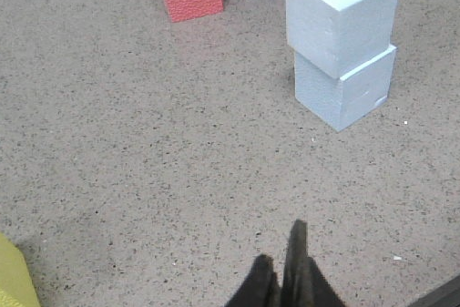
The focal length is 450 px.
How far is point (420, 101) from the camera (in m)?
0.412
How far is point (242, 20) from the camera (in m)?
0.497
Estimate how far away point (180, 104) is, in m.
0.420
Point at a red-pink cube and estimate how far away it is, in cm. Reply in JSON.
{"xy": [186, 4], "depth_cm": 48.6}
